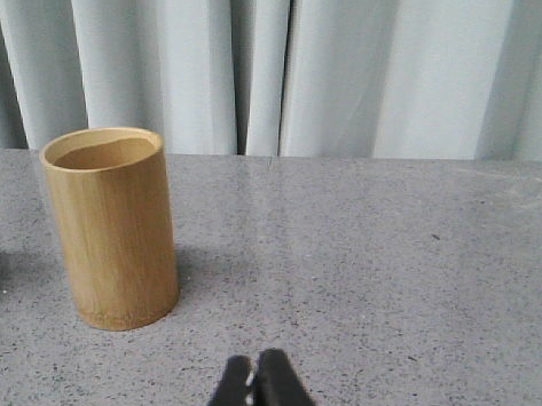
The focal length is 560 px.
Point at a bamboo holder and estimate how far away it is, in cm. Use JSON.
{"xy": [104, 174], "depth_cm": 34.8}
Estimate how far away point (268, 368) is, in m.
0.104
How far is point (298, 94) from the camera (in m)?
0.662
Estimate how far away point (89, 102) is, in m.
0.697
